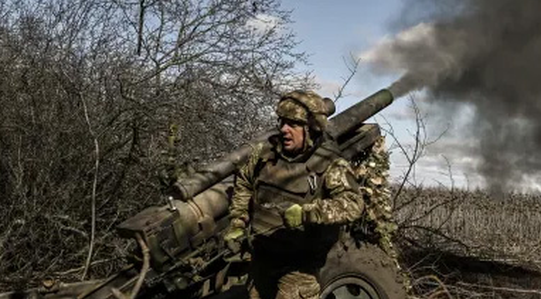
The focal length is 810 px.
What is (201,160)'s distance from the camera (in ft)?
37.1

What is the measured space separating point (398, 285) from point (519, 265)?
7339 millimetres

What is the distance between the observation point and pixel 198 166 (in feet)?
20.9

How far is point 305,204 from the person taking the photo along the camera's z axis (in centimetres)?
509

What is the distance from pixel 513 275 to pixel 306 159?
7419 millimetres

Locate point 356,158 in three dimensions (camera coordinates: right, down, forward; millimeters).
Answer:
(707, 70, 6668)

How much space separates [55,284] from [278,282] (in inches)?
126

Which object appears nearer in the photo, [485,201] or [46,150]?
[46,150]

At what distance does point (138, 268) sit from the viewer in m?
5.92

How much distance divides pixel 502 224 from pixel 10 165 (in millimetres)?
14237

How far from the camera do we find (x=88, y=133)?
416 inches

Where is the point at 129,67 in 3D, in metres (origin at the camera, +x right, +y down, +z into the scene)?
(-1.88, -1.10, 11.16)

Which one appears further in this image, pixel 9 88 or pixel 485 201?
pixel 485 201

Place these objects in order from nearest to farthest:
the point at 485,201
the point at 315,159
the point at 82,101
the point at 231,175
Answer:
the point at 315,159 < the point at 231,175 < the point at 82,101 < the point at 485,201

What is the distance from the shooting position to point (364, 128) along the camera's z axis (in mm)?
6734

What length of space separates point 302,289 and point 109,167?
6.08m

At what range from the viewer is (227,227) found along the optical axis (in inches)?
241

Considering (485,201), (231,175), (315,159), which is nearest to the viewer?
(315,159)

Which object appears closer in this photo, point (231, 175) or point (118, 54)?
point (231, 175)

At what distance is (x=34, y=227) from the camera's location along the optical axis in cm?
1005

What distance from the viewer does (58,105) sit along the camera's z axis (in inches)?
429

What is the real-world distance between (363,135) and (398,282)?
1.37 m

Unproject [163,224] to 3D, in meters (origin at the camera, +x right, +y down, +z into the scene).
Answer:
(-0.74, 0.52, 5.72)
